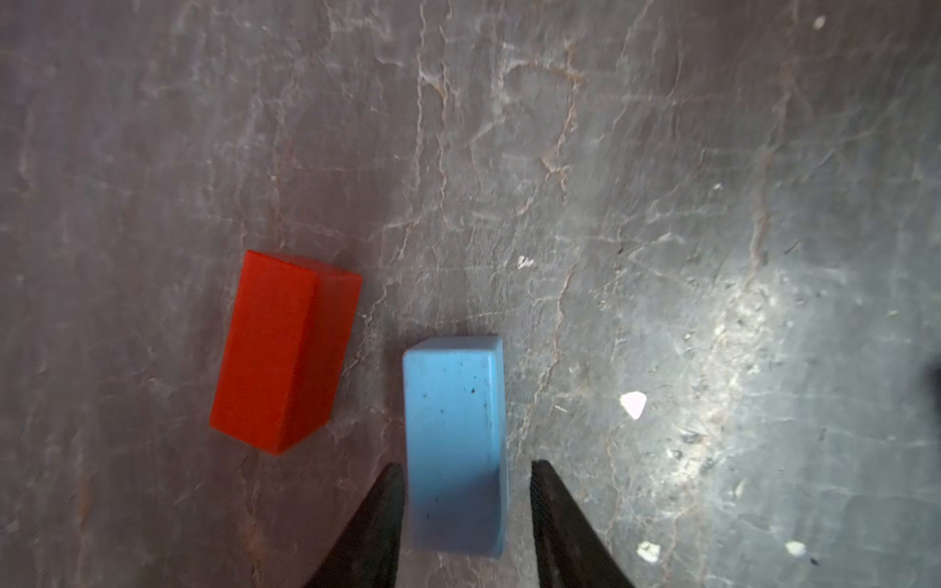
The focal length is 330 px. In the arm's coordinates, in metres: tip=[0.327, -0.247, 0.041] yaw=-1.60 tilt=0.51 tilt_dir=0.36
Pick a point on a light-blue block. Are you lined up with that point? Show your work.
Light-blue block: at (454, 433)
Going straight down, the gripper lands at: (470, 472)
Offset right in the image ≈ -0.004 m
Offset up in the image ≈ 0.010 m
Image right, in the arm's axes = (cos(yaw), sin(yaw)) = (cos(-1.60), sin(-1.60)) = (-0.029, -1.000)
Image up, in the arm's axes = (-sin(yaw), cos(yaw)) = (1.000, -0.029)
Move = offset right × image right + offset up × image up = -0.004 × (-0.029, -1.000) + 0.010 × (1.000, -0.029) = (0.010, 0.004) m
Goal = tip + move = (0.327, -0.247) + (0.010, 0.004) = (0.337, -0.243) m
Length of the move = √(0.010² + 0.004²) = 0.011 m
Lined up (within 0.02 m)? 0.011 < 0.02, so yes
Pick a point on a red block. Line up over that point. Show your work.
Red block: at (282, 351)
Going straight down, the gripper lands at: (470, 472)
Offset right in the image ≈ -0.061 m
Offset up in the image ≈ 0.032 m
Image right, in the arm's axes = (cos(yaw), sin(yaw)) = (cos(-1.60), sin(-1.60)) = (-0.029, -1.000)
Image up, in the arm's axes = (-sin(yaw), cos(yaw)) = (1.000, -0.029)
Move = offset right × image right + offset up × image up = -0.061 × (-0.029, -1.000) + 0.032 × (1.000, -0.029) = (0.034, 0.060) m
Goal = tip + move = (0.327, -0.247) + (0.034, 0.060) = (0.361, -0.187) m
Length of the move = √(0.034² + 0.060²) = 0.069 m
Lined up before the move (within 0.02 m)? 0.069 ≥ 0.02, so no
